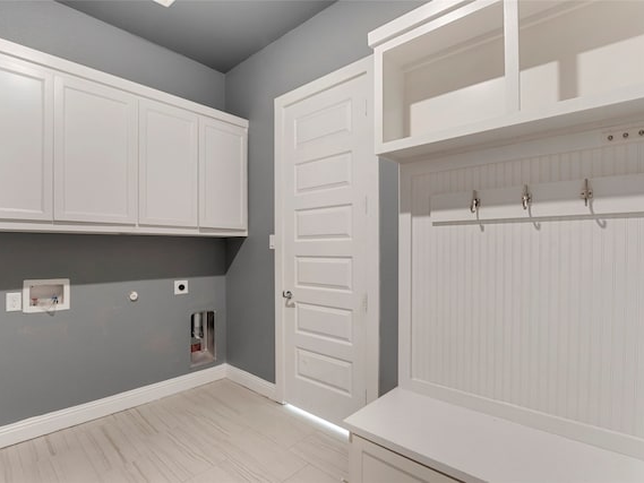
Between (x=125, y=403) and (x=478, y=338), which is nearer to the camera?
(x=478, y=338)

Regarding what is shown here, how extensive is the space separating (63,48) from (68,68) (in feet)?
1.66

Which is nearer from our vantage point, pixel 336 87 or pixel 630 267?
pixel 630 267

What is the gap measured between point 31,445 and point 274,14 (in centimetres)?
332

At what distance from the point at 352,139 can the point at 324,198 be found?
1.46ft

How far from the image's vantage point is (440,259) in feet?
5.20

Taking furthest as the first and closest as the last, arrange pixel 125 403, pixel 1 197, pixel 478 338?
pixel 125 403, pixel 1 197, pixel 478 338

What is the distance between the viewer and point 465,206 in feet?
4.88

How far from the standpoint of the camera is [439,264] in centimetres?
159

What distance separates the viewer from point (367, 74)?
81.0 inches

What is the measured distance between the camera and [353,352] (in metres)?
2.15

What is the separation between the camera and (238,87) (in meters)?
3.08

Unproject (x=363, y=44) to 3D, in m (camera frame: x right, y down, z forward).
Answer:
(0.27, -1.26, 2.10)

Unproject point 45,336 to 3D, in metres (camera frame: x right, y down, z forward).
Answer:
(-1.87, 0.64, 2.21)

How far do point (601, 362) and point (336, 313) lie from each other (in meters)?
1.41

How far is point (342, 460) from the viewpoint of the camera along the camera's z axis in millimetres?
1923

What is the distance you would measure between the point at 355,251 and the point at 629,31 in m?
1.53

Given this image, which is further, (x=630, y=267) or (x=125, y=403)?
(x=125, y=403)

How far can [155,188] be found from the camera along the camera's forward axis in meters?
2.39

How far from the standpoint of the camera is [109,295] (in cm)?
250

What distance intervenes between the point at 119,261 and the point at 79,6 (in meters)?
1.85

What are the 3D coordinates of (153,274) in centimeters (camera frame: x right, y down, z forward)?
(-140, 27, 273)

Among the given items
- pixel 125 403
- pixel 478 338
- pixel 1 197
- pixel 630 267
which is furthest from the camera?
pixel 125 403
